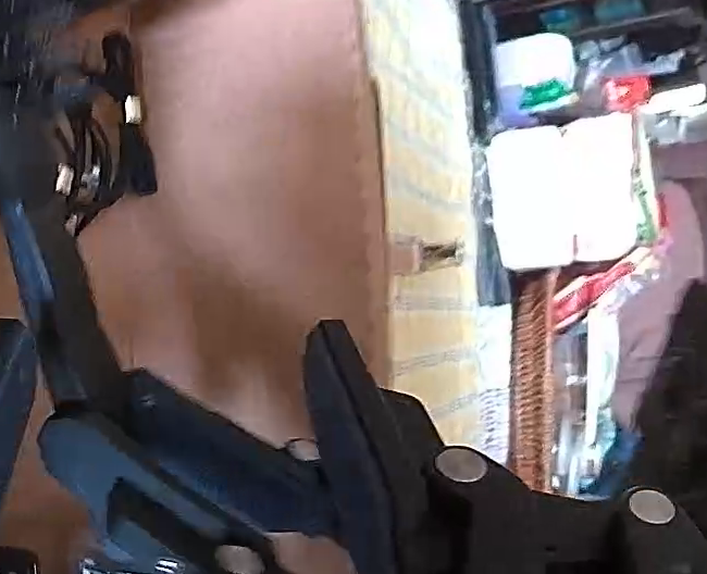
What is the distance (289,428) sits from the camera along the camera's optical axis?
7.85 inches

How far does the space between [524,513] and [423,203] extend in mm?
461

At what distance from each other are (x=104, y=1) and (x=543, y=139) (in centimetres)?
70.0

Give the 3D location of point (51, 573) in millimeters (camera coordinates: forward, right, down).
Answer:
(175, -83, 90)

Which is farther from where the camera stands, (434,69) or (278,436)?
(434,69)

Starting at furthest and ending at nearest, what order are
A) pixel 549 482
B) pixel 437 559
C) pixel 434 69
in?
1. pixel 549 482
2. pixel 434 69
3. pixel 437 559

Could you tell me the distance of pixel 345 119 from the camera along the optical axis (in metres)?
0.197

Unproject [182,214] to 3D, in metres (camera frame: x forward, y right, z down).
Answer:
(0.215, -0.056, -0.024)

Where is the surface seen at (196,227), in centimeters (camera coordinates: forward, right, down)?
(21.4, -5.1, -1.9)

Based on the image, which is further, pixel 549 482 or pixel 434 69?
pixel 549 482

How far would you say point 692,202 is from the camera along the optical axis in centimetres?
204.6

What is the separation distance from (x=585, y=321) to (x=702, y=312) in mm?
692

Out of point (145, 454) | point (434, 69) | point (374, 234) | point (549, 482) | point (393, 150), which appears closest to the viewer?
point (145, 454)

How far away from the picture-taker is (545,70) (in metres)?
0.843

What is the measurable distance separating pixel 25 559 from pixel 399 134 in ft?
1.325

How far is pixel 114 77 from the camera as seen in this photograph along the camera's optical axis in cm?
20.3

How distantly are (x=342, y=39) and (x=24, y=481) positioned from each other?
0.529ft

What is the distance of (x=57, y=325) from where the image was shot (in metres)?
0.122

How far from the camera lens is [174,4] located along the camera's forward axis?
216mm

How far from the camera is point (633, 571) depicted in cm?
7.0

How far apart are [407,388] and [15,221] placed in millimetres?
380

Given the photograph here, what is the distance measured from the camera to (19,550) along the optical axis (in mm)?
156

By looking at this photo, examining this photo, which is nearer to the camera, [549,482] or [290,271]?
[290,271]
